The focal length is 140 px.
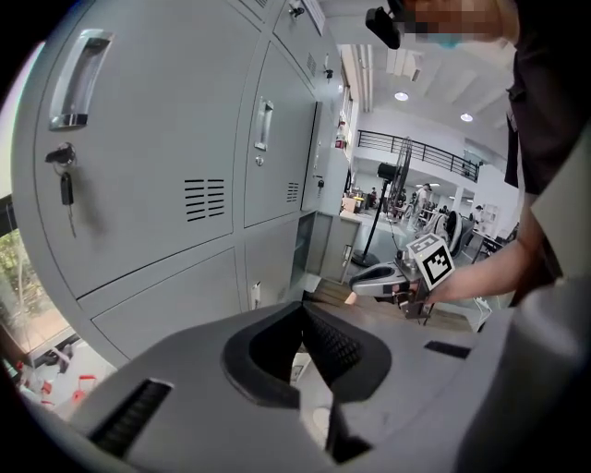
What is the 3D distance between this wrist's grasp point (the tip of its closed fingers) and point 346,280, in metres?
1.367

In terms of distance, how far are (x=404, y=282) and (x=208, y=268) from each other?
348 millimetres

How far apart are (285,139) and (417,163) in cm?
729.7

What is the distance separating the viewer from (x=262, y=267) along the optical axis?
39.5cm

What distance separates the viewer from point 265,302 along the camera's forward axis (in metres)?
0.475

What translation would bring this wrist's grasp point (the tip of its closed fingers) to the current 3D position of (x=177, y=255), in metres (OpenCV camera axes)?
(-0.182, -0.024, 0.054)

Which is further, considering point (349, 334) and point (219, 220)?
point (219, 220)

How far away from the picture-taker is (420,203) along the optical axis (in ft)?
12.215

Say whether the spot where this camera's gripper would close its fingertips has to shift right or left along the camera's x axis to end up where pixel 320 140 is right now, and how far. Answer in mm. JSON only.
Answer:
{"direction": "right", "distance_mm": 79}

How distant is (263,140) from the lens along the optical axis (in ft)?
0.833

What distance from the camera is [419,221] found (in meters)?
3.660

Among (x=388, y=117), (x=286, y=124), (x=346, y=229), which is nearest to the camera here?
(x=286, y=124)

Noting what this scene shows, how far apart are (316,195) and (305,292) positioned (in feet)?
2.651

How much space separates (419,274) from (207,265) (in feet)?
1.216

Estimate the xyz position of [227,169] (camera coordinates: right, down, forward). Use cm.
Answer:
(-11.8, -11.0, 20.6)

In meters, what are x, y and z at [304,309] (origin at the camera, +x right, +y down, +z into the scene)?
(0.004, 0.054, 0.096)

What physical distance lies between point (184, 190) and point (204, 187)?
3.2 centimetres

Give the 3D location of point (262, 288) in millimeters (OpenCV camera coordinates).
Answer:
(-116, 173, 429)

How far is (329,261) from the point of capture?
845 millimetres

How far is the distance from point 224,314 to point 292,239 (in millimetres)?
348

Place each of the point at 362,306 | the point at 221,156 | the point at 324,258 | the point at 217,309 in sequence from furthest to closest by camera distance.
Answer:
the point at 362,306, the point at 324,258, the point at 217,309, the point at 221,156

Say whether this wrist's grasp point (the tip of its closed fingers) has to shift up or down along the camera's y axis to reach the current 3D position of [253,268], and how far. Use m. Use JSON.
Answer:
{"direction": "down", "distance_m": 0.034}

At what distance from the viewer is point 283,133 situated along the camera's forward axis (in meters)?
0.304

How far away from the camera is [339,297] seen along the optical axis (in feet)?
3.700

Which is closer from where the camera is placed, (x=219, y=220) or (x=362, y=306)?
(x=219, y=220)

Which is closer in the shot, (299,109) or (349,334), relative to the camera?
(349,334)

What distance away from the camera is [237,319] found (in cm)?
7.3
